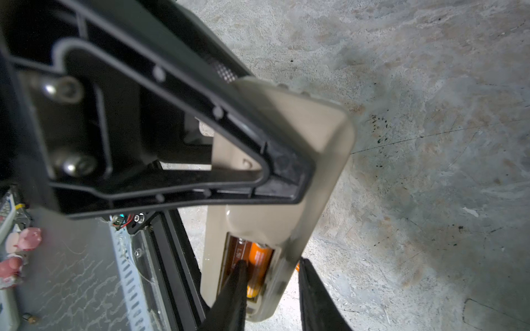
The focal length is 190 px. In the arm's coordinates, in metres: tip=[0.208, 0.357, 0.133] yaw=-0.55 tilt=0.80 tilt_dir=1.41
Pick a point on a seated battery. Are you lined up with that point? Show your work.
Seated battery: pixel (259, 258)
Spot straight below the gripper: (270, 269)
Gap right in the picture ≈ -0.001 m
Gap up in the picture ≈ 0.007 m
Picture right, in the arm's axes = (cos(yaw), sin(yaw)) = (cos(-0.55), sin(-0.55)) = (0.853, -0.523)
Picture up, in the arm's axes = (-sin(yaw), cos(yaw)) = (0.523, 0.853)
Move = gap right × picture right + gap up × picture up = -0.001 × (0.853, -0.523) + 0.007 × (0.523, 0.853) = (0.003, 0.006) m
New position = tip + move = (0.208, 0.357) + (0.003, 0.006) = (0.211, 0.363) m
Length of the move = √(0.003² + 0.006²) = 0.007 m
Lined up (within 0.02 m)? 0.007 < 0.02, so yes
